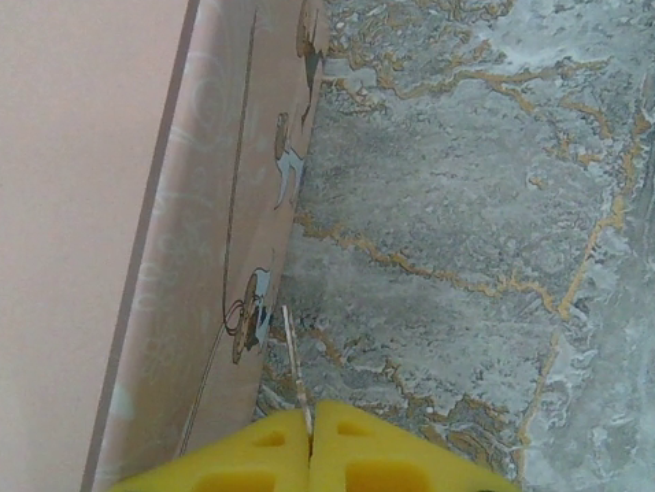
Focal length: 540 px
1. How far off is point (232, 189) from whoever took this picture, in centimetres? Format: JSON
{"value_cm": 8.9}
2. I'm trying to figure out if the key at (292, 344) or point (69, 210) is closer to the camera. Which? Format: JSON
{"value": "point (69, 210)"}
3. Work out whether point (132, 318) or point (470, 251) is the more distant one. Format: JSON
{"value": "point (470, 251)"}
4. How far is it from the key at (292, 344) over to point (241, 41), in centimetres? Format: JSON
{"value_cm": 9.0}
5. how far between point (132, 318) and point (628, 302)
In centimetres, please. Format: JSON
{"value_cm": 12.4}
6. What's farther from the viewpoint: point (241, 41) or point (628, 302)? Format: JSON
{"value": "point (628, 302)"}
